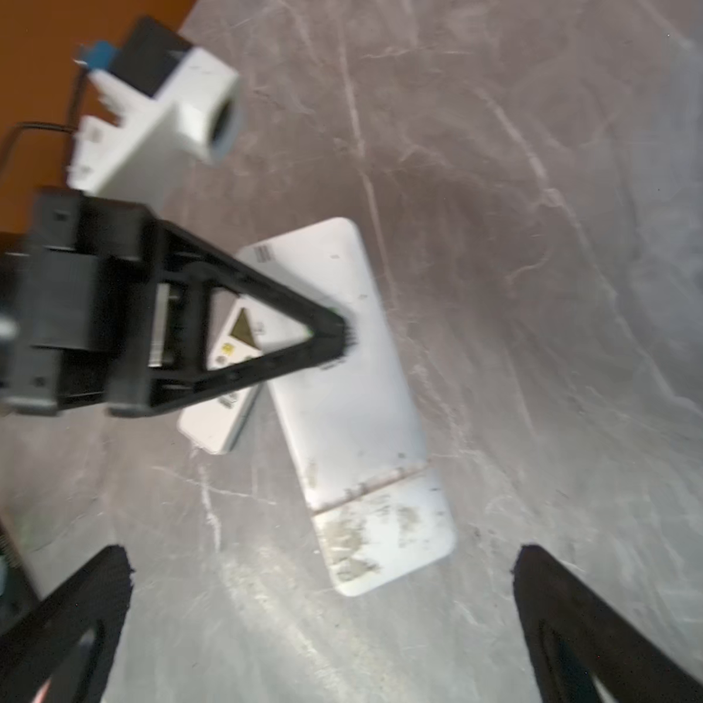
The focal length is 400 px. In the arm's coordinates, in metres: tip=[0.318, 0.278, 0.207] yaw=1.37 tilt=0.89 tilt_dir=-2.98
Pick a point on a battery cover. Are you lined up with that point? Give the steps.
Battery cover: at (379, 535)
Going straight down, the gripper lands at: (389, 536)
Offset right in the picture ≈ -0.004 m
Offset up in the picture ≈ 0.000 m
Picture right, in the arm's axes = (cos(yaw), sin(yaw)) = (cos(1.37), sin(1.37)) = (0.199, 0.980)
Picture up, in the arm's axes = (-sin(yaw), cos(yaw)) = (-0.980, 0.199)
Move = offset right · picture right + offset up · picture up = -0.004 · (0.199, 0.980) + 0.000 · (-0.980, 0.199) = (-0.001, -0.004) m
New position = tip + move = (0.318, 0.278) + (-0.001, -0.004) = (0.317, 0.274) m
Length of the move = √((-0.001)² + (-0.004)²) = 0.004 m
Lined up (within 0.02 m)? 0.004 < 0.02, so yes
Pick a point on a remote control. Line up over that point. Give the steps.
Remote control: at (350, 389)
Going straight down, the gripper lands at: (389, 536)
Offset right in the picture ≈ -0.010 m
Offset up in the picture ≈ 0.053 m
Picture right, in the arm's axes = (cos(yaw), sin(yaw)) = (cos(1.37), sin(1.37)) = (0.199, 0.980)
Picture up, in the arm's axes = (-sin(yaw), cos(yaw)) = (-0.980, 0.199)
Move = offset right · picture right + offset up · picture up = -0.010 · (0.199, 0.980) + 0.053 · (-0.980, 0.199) = (-0.054, 0.001) m
New position = tip + move = (0.318, 0.278) + (-0.054, 0.001) = (0.264, 0.279) m
Length of the move = √((-0.054)² + 0.001²) = 0.054 m
Already lined up (within 0.02 m)? 0.054 ≥ 0.02, so no
